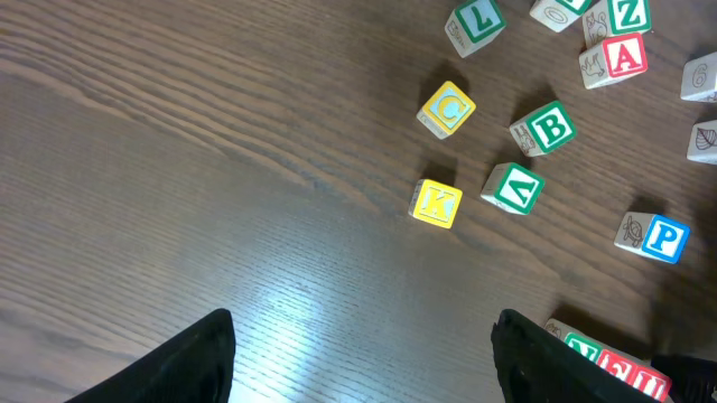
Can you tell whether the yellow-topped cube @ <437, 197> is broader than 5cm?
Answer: nope
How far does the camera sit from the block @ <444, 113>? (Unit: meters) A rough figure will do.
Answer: around 0.27m
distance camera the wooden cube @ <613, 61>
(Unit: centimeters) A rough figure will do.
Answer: around 27cm
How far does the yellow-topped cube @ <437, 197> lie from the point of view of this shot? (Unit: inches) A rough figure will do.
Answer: around 11in
